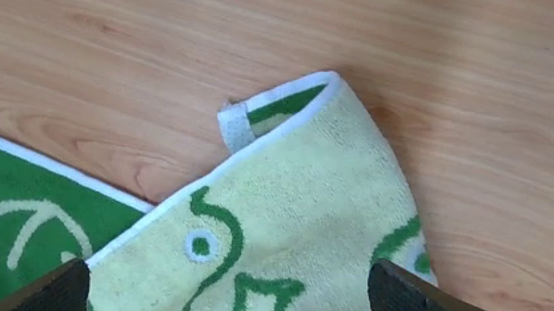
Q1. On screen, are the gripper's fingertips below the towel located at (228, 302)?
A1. No.

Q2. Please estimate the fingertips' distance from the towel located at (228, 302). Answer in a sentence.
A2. The towel located at (228, 302) is 129 mm away.

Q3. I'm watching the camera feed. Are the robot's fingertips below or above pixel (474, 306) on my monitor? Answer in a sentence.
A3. The robot's fingertips appear above pixel (474, 306) in the picture.

